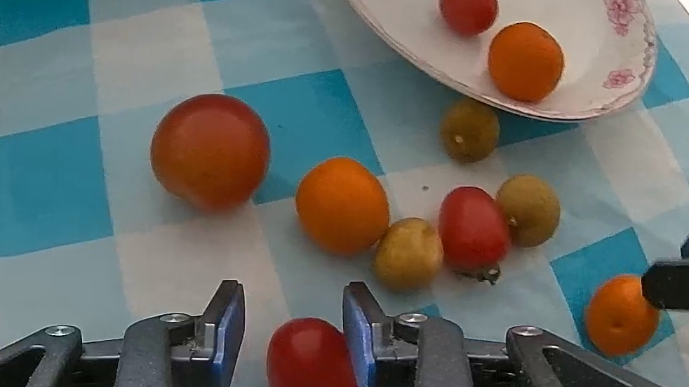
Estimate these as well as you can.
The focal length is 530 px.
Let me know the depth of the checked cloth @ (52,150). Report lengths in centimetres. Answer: I'd estimate 20.8 centimetres.
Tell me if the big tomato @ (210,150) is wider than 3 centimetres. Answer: yes
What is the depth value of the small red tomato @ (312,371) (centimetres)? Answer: About 14.4 centimetres.
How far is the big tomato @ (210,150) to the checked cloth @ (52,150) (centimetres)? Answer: roughly 8.1 centimetres
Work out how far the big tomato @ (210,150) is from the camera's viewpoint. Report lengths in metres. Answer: 0.177 metres.
